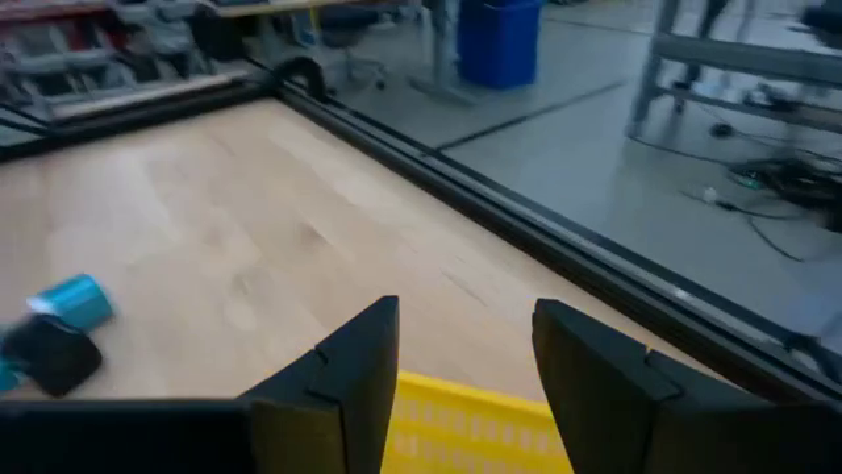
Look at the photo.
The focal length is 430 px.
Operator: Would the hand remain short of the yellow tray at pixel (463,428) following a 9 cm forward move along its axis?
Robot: nope
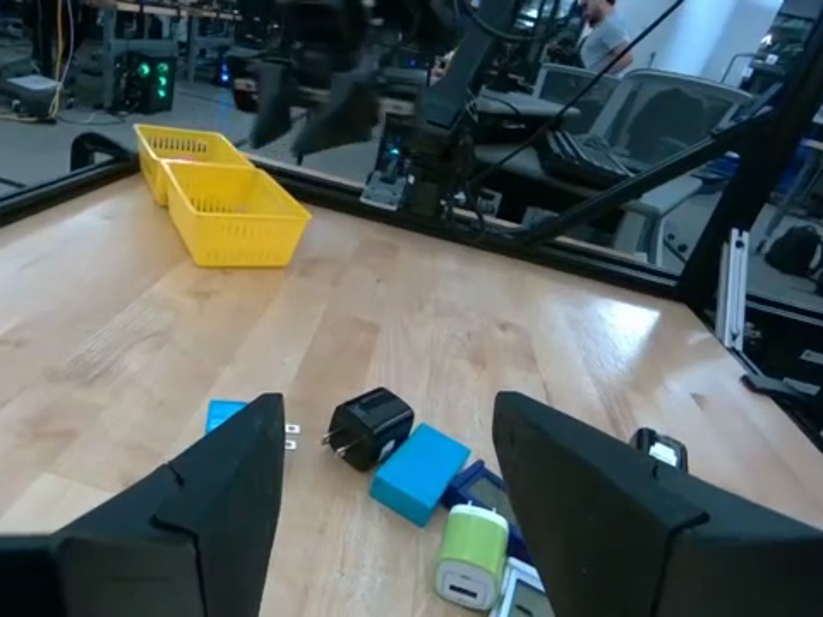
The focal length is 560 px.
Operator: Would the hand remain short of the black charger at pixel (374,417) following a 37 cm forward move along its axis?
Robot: nope
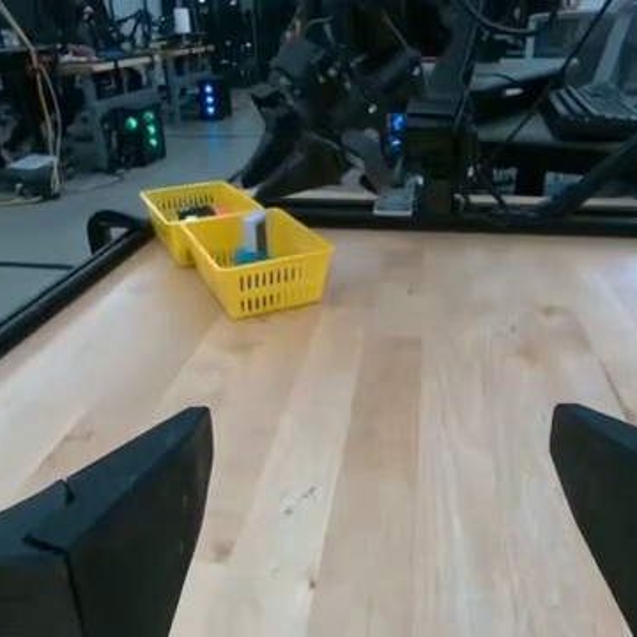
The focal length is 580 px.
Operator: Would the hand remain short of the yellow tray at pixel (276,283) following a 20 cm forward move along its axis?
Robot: yep
